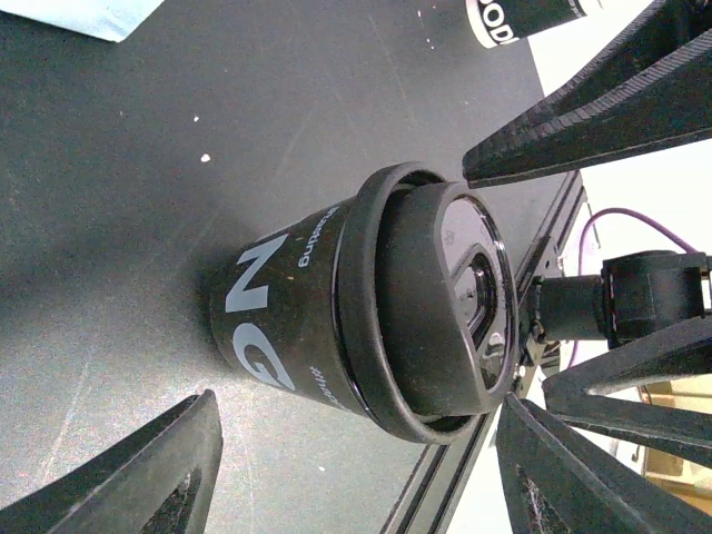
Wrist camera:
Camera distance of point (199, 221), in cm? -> roughly 18.8 centimeters
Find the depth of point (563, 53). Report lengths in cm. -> roughly 55.0 centimeters
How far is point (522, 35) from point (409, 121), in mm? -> roughly 188 millimeters
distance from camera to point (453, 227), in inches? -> roughly 5.0 inches
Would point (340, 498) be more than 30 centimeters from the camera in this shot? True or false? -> false
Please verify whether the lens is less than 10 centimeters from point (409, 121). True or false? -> false
